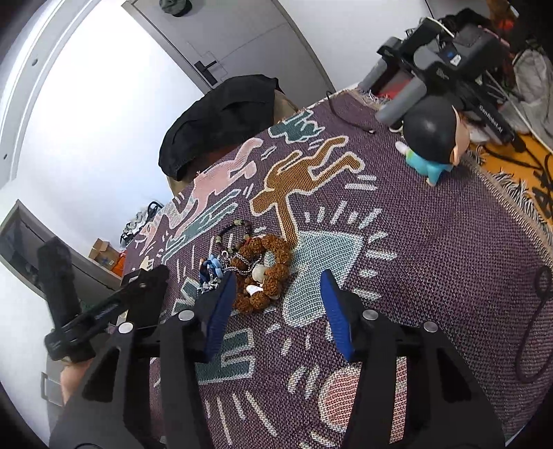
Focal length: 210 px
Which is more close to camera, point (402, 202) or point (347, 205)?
point (402, 202)
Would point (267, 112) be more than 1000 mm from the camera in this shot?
No
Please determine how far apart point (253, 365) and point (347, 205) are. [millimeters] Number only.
203
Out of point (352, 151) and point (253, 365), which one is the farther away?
point (352, 151)
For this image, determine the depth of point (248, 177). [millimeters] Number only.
409
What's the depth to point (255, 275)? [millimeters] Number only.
231
